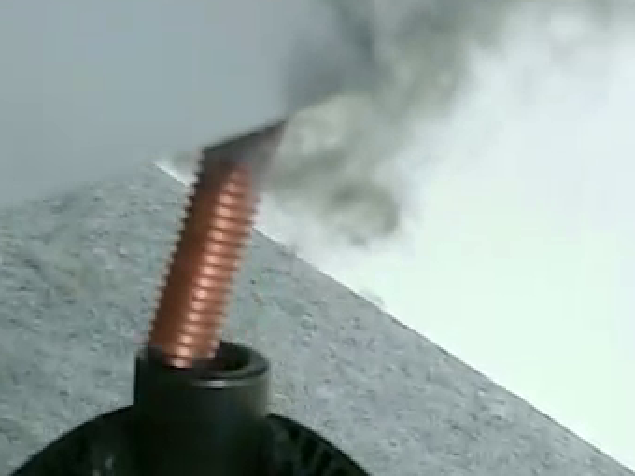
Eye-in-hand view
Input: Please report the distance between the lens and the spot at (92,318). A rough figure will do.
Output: 37 cm
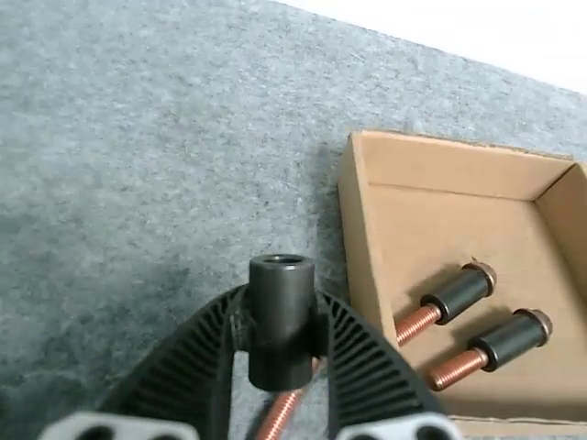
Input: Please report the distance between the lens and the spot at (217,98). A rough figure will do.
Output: 28 cm
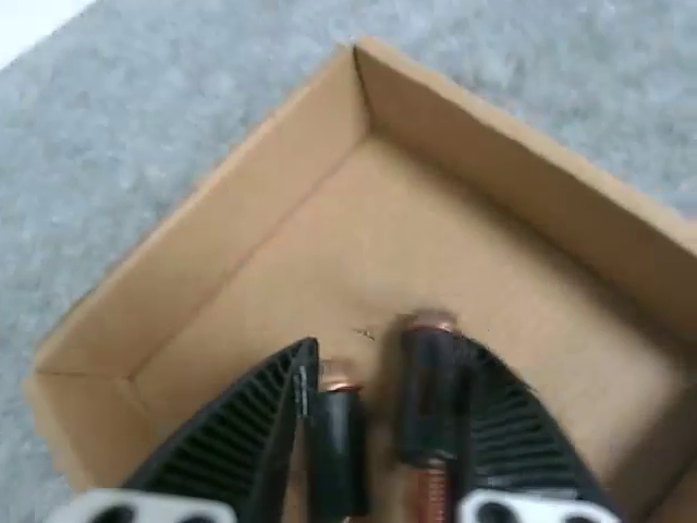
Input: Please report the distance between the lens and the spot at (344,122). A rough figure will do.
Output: 18 cm
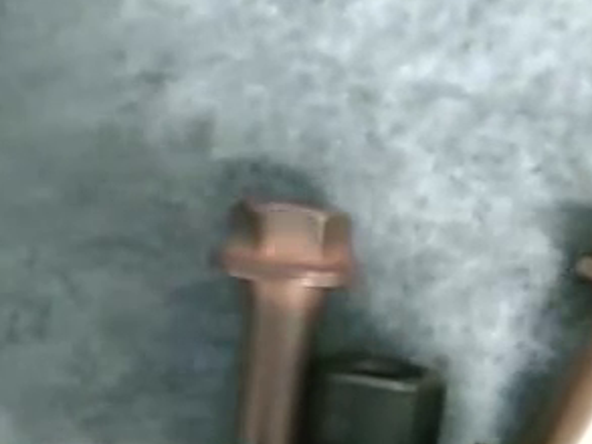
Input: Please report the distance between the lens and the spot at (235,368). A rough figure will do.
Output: 12 cm
